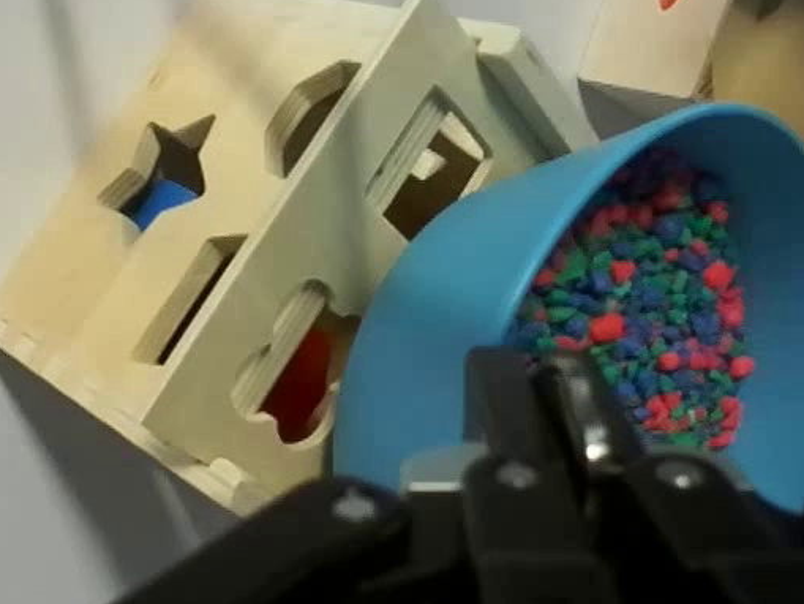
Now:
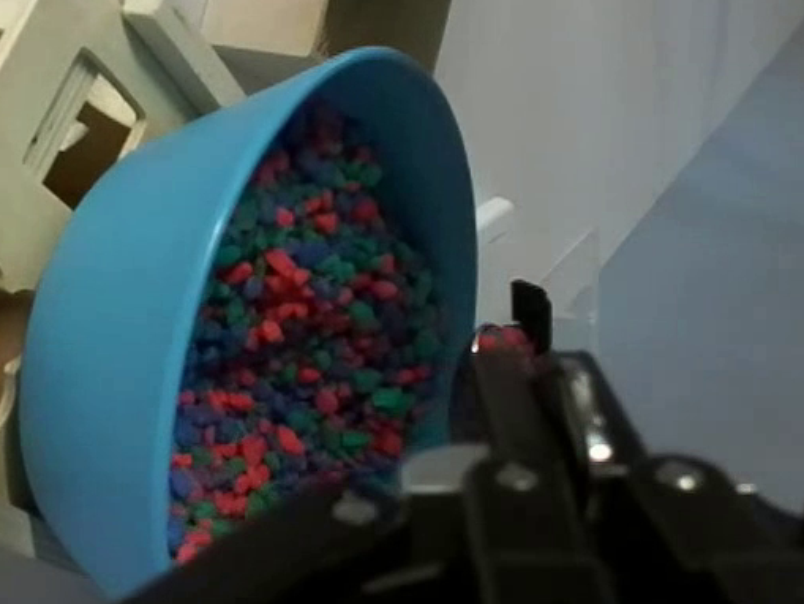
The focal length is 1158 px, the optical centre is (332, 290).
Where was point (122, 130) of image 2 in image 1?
[472, 167]
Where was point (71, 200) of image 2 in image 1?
[409, 232]
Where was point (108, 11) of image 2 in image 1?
[463, 51]
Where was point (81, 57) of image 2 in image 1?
[432, 94]
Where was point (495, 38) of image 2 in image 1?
out of view
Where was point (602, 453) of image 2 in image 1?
on the gripper
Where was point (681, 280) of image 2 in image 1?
out of view
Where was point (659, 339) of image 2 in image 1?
out of view
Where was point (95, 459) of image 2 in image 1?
hidden
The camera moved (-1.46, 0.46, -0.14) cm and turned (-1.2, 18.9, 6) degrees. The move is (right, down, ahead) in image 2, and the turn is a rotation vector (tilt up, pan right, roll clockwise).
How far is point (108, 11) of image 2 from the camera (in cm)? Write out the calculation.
Match in image 1: (463, 51)
Lens distortion: small
Without the rotation = (463, 51) rotated by (1.2, -18.9, -6) degrees = (49, 28)
Disparity in x = 49 − 108 = -59 px
Pixels from centre = 49 − 332 = -283 px
Depth = (focal length × move right − pixels from centre × move ahead) / disparity = (1158 × (-1.46) − (-283) × (-0.14)) / (-59) = (-1690.68 − 39.62) / (-59) = -1730.3 / (-59) = 29.3 cm
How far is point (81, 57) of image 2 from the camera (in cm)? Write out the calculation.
Match in image 1: (432, 94)
Lens distortion: small
Without the rotation = (432, 94) rotated by (1.2, -18.9, -6) degrees = (21, 73)
Disparity in x = 21 − 81 = -60 px
Pixels from centre = 21 − 332 = -311 px
Depth = (focal length × move right − pixels from centre × move ahead) / disparity = (1158 × (-1.46) − (-311) × (-0.14)) / (-60) = (-1690.68 − 43.54) / (-60) = -1734.22 / (-60) = 28.9 cm
